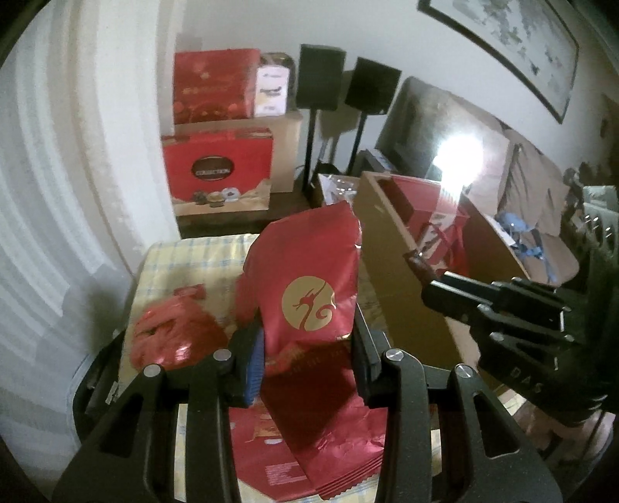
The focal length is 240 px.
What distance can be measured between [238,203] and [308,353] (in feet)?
2.11

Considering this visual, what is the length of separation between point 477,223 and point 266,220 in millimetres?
557

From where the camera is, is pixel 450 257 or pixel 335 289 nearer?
pixel 335 289

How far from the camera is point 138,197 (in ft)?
1.09

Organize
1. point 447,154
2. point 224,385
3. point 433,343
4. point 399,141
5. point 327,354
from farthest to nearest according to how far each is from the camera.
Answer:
point 399,141, point 447,154, point 433,343, point 327,354, point 224,385

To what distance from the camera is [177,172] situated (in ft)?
1.80

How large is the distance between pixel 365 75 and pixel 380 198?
716 mm

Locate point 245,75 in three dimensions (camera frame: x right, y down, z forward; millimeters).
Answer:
(-162, -454, 486)

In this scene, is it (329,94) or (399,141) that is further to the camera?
(399,141)

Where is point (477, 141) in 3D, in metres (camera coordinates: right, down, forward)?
(0.783, -0.507, 0.819)

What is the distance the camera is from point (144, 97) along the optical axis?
294mm

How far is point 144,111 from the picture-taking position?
0.31m

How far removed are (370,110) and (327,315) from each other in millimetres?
948

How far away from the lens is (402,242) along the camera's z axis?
10.91 inches

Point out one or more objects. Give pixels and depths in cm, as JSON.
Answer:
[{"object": "checked tablecloth", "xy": [185, 263], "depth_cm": 33.5}, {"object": "open cardboard box", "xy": [386, 240], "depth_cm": 31.8}, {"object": "red foil bag", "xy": [309, 278], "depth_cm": 10.4}]

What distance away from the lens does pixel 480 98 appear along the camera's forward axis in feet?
2.89

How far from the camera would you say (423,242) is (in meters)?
0.36

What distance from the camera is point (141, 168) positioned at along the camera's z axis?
34.3 centimetres
